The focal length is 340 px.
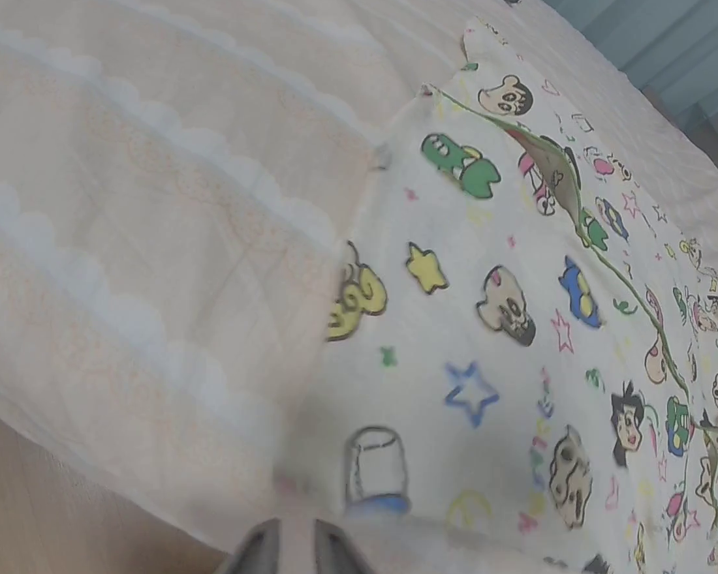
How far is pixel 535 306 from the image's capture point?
0.18 metres

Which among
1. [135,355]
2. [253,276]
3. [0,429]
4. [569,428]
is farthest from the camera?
[0,429]

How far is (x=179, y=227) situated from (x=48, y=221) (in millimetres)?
54

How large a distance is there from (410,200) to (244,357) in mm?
109

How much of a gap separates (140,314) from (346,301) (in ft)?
0.25

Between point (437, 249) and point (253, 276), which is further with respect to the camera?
point (437, 249)

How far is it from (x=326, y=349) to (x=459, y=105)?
0.643 ft

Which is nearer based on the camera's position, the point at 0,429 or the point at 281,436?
the point at 281,436

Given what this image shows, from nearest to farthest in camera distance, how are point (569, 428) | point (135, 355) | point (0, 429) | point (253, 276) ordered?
point (135, 355) < point (253, 276) < point (569, 428) < point (0, 429)

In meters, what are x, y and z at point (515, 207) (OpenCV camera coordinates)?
(0.091, -0.048, 0.195)

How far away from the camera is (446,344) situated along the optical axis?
0.470ft

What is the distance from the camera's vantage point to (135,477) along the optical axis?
96mm

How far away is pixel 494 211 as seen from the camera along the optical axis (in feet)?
0.60

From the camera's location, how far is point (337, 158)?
0.536 feet

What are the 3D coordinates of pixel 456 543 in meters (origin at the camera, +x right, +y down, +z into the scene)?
(0.047, 0.106, 0.118)

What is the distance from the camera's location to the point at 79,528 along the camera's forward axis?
11.89 inches

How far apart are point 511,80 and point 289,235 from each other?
0.25m

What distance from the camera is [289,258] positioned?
13.1cm

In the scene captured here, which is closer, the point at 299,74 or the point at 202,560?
the point at 299,74

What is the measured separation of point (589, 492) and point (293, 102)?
25.3cm

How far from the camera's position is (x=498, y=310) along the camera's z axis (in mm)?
164

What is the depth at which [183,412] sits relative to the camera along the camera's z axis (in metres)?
0.10

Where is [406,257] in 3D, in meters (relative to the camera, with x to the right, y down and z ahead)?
(0.021, -0.013, 0.153)
